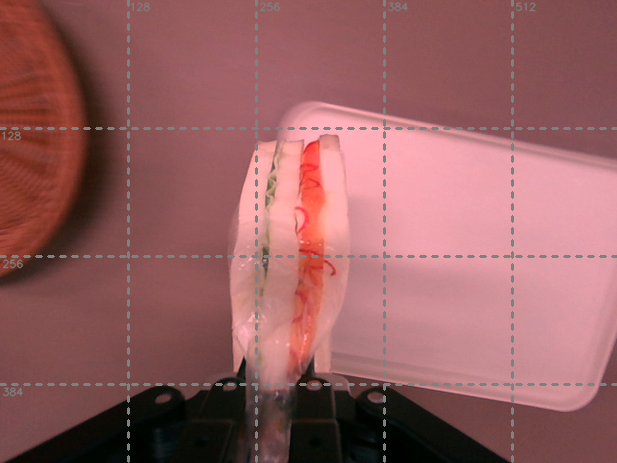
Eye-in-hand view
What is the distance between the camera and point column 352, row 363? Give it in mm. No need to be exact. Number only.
399
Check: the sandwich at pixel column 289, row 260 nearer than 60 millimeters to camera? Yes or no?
no
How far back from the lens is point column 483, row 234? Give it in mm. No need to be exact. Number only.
376
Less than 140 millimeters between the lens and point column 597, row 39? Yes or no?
no
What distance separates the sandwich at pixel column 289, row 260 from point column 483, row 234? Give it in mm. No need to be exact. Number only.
307
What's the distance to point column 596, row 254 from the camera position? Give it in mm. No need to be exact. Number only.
380
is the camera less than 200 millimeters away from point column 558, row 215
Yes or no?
no
